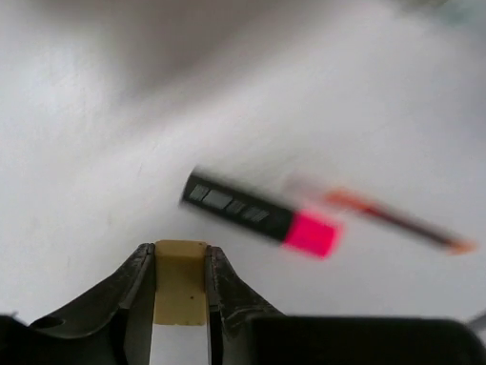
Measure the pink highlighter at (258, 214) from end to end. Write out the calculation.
True size: about 10.4 cm
Endpoints: (185, 187), (336, 244)
Size in the image = sqrt((336 - 185)^2 + (244 - 187)^2) = 161 px
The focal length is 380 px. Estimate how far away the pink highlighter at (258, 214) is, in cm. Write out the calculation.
Distance from the camera = focal length * true size / size in the image = 380 * 10.4 / 161 = 24.5 cm
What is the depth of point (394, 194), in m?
0.247
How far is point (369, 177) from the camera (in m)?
0.244
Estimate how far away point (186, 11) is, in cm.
21.4
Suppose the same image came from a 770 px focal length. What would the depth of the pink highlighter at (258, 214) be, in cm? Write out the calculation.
Distance from the camera = focal length * true size / size in the image = 770 * 10.4 / 161 = 49.7 cm
